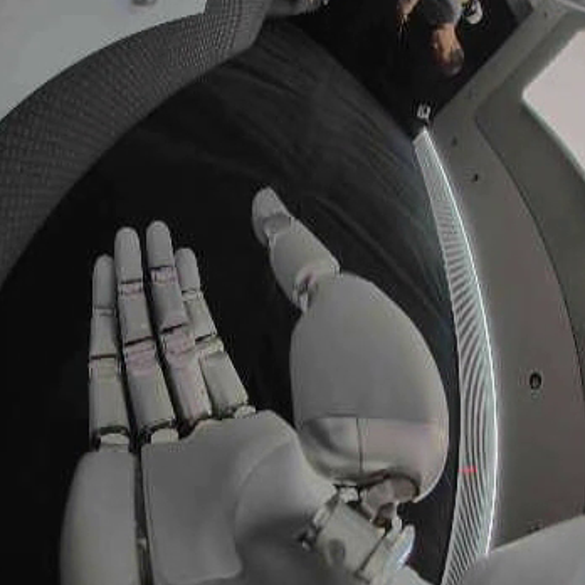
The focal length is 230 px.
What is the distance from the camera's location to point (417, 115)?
7.725 ft

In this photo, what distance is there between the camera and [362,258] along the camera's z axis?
975 millimetres

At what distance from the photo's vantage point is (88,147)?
15.9 cm

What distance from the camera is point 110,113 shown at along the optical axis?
0.167 metres

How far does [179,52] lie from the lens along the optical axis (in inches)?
9.03

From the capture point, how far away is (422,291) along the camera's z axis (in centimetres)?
129.0

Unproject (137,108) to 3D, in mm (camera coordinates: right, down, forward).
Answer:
(-203, -202, 214)

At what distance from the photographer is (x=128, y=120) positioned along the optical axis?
8.24 inches

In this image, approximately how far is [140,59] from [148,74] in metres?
0.035

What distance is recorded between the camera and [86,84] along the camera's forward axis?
0.371 ft

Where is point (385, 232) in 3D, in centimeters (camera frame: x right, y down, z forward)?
(52.6, -26.0, 119.4)

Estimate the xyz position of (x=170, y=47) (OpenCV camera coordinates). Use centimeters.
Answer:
(-15.6, -27.2, 20.4)

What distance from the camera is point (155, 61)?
0.632 ft
